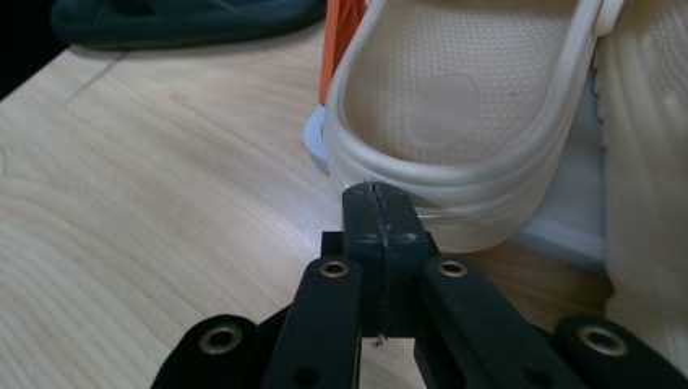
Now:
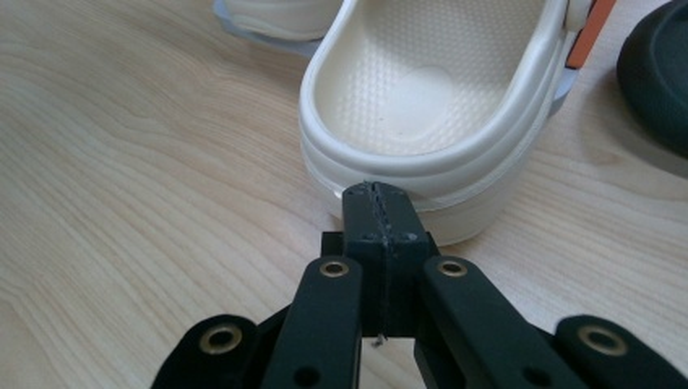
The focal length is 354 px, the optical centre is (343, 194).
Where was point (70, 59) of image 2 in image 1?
[103, 208]
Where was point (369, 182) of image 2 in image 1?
moved
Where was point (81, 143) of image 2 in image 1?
[135, 372]
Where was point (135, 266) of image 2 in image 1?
out of view
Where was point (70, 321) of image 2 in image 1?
out of view
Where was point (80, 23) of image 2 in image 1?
[111, 149]
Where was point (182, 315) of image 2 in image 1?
out of view
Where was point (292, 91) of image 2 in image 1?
hidden
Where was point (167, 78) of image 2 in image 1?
[250, 252]
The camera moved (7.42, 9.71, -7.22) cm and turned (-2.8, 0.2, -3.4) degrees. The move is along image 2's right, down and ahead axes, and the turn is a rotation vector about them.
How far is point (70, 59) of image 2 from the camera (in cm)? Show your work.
In image 1: (103, 208)
Lens distortion: small
With the camera's turn undone = (103, 208) rotated by (2.8, -0.2, 3.4) degrees = (101, 176)
Shift in y = 176 - 59 = 117 px
Pixels from centre = 176 - 194 = -18 px
Depth = (focal length × move down - pixels from centre × move ahead) / shift = (354 × 9.71 - (-18) × (-7.22)) / 117 = (3437.34 - 129.96) / 117 = 3307.38 / 117 = 28.3 cm
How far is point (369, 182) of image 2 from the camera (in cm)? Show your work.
In image 1: it moved, so can't triangulate
Depth ≈ 10.5 cm
